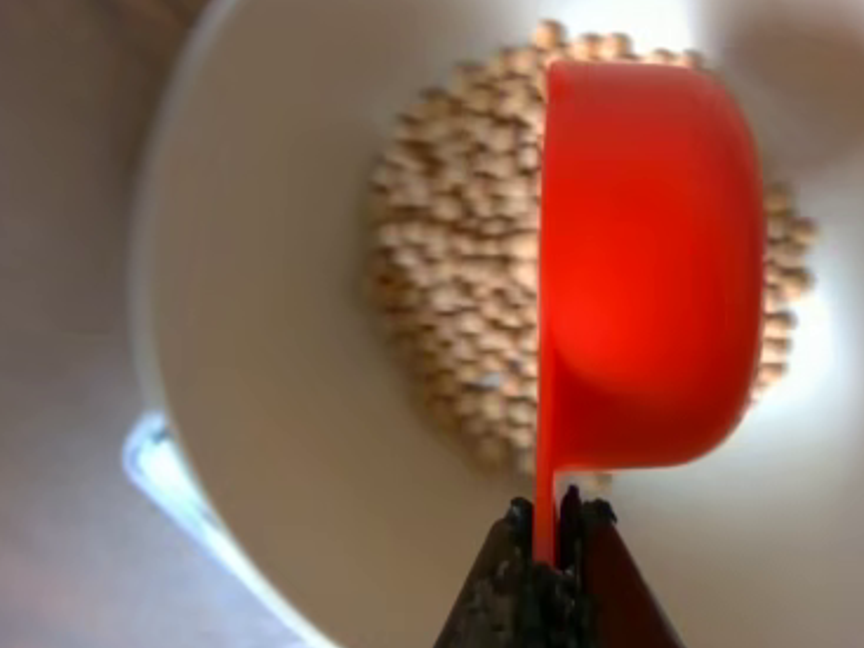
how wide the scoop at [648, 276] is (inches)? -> 1
